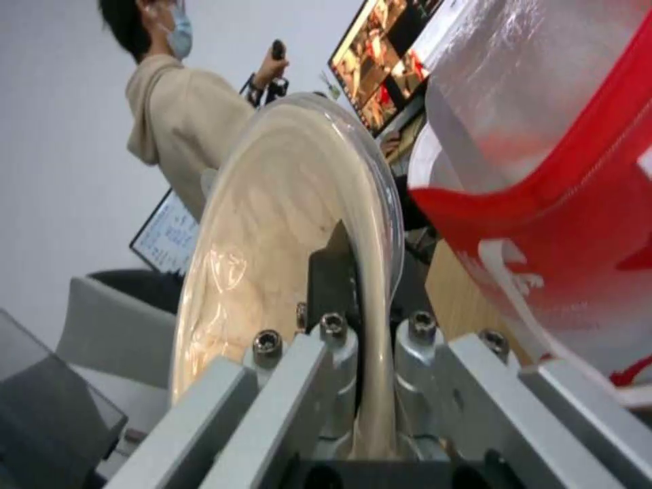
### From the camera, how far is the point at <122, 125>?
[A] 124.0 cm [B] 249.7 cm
B

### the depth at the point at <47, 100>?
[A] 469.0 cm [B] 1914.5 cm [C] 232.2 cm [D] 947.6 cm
C

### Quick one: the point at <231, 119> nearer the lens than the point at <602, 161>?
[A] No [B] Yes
A

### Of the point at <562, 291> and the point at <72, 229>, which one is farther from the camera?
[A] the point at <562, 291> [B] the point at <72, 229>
B

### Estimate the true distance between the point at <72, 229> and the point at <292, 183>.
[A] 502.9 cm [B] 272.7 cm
B

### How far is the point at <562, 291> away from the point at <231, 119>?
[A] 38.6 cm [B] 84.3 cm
B

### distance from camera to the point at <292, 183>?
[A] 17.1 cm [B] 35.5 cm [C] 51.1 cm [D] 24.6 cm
A

